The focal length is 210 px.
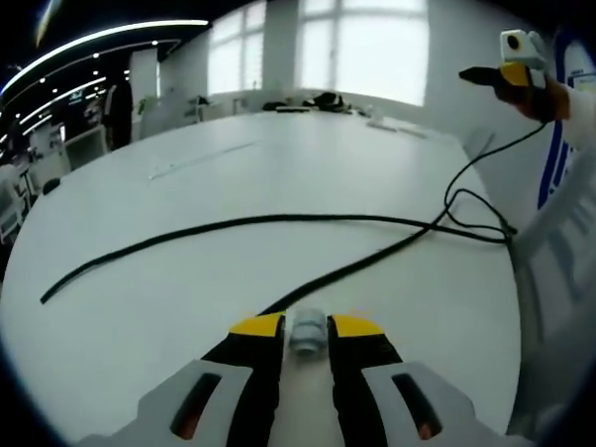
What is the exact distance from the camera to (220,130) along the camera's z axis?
0.678 metres

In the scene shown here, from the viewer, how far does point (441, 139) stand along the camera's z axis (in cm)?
97.4

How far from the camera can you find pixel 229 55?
2.644 meters

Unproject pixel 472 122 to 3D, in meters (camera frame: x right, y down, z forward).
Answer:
(1.776, -1.032, 1.386)

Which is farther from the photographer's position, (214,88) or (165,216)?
(214,88)

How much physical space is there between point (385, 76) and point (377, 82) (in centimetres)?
12.2

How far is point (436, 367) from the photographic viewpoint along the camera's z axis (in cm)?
9.3

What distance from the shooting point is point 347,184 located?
309mm

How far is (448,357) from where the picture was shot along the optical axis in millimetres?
96

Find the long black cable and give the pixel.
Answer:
[282,218]

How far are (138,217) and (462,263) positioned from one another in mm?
396

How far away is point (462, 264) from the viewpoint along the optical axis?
171 mm

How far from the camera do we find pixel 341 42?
5.712 feet

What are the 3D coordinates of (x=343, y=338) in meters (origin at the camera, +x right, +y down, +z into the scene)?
(0.018, 0.048, 0.076)

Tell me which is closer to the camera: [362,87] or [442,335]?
[442,335]

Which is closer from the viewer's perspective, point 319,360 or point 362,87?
point 319,360

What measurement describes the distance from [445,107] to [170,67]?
19.900ft

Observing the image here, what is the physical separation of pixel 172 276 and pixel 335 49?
2761mm

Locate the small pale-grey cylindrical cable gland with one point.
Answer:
(305, 336)
